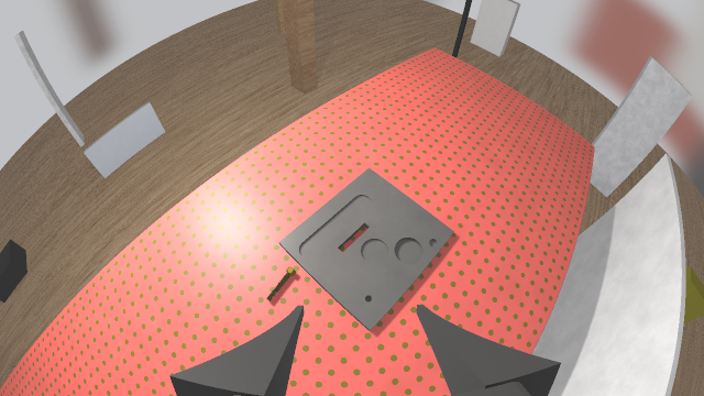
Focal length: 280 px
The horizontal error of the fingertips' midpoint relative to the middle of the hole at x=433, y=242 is 19 cm.
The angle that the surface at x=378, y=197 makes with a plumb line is 90 deg.
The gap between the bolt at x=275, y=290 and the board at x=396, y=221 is 1 cm.
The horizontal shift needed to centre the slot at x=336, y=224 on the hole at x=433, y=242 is 15 cm.
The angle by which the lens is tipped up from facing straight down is 34 deg.
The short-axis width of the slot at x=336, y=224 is 3 cm.
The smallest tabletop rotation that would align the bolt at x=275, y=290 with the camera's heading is 30 deg.
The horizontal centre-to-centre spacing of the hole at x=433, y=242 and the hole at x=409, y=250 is 4 cm.
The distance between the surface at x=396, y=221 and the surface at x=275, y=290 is 21 cm.
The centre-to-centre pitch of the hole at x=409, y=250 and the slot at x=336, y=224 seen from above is 11 cm.
